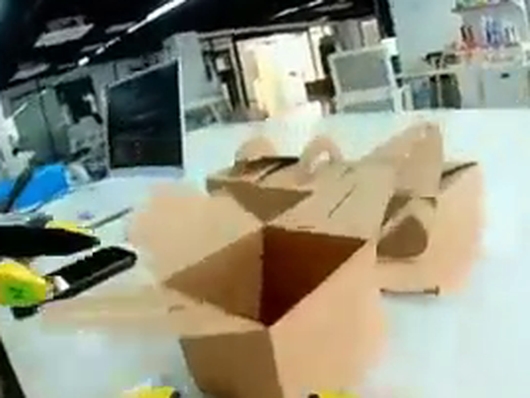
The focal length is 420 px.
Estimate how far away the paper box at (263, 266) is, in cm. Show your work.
True size ≈ 18.4 cm
Edges: (146, 207), (382, 326)
Apparent size = √((382 − 146)² + (326 − 207)²) = 264 px
Distance from the camera = focal length × true size ÷ apparent size = 420 × 18.4 ÷ 264 = 29.3 cm
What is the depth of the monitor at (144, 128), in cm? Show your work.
True size ≈ 23.6 cm
Edges: (144, 71), (144, 172)
Apparent size = 172 − 71 = 101 px
Distance from the camera = focal length × true size ÷ apparent size = 420 × 23.6 ÷ 101 = 98.1 cm
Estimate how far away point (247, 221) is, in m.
0.311
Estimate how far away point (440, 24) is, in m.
4.545
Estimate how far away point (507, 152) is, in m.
0.600
